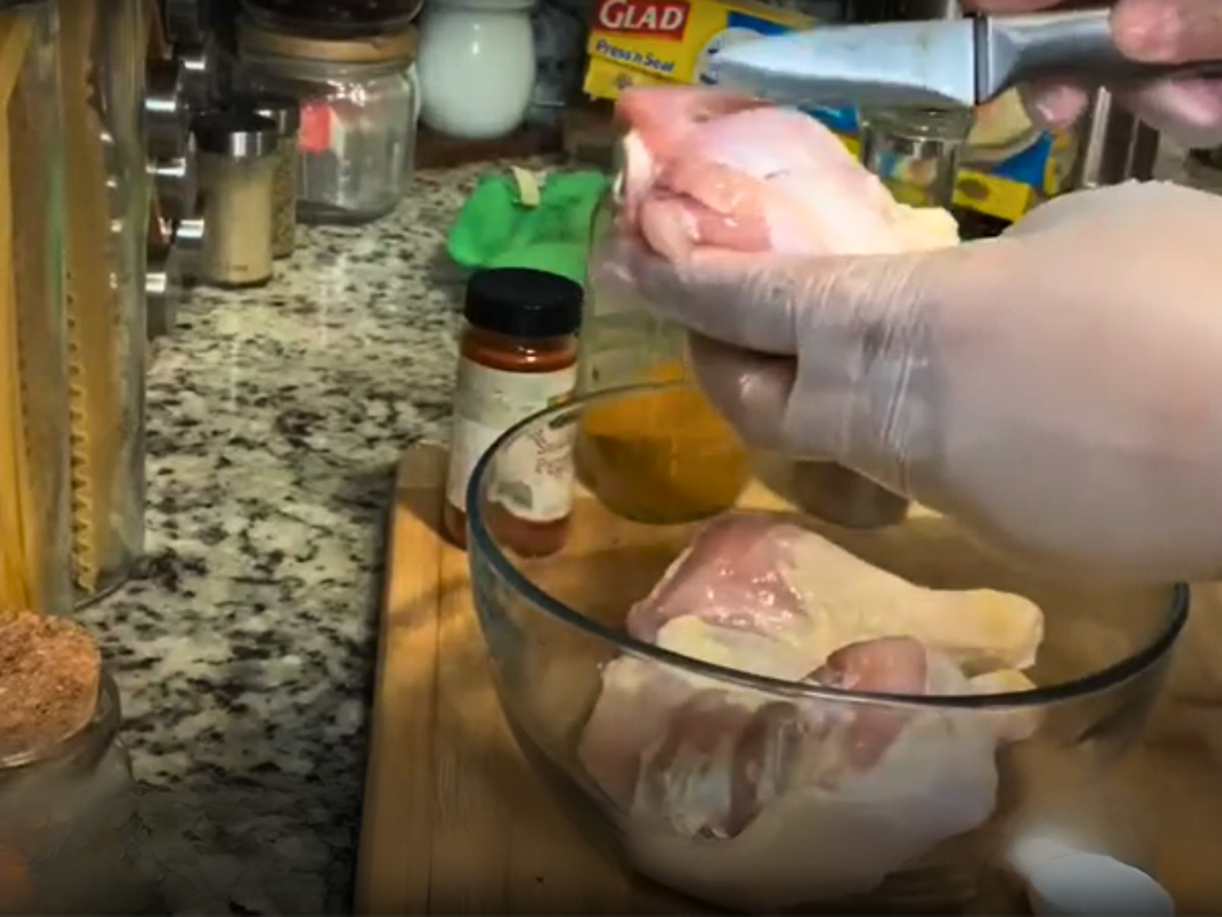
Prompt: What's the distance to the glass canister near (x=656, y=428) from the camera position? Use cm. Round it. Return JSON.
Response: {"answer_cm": 107}

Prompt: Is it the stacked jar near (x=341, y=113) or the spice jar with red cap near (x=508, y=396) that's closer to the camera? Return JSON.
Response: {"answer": "spice jar with red cap"}

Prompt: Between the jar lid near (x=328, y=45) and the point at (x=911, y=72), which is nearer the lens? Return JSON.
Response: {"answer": "point at (x=911, y=72)"}

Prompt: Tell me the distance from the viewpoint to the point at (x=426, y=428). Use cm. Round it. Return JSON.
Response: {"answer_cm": 121}

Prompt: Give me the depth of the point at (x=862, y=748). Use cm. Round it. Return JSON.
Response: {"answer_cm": 83}

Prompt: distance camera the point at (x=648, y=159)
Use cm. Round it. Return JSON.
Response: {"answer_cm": 83}

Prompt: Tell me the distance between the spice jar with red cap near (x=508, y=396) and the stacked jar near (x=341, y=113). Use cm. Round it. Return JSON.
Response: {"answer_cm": 46}

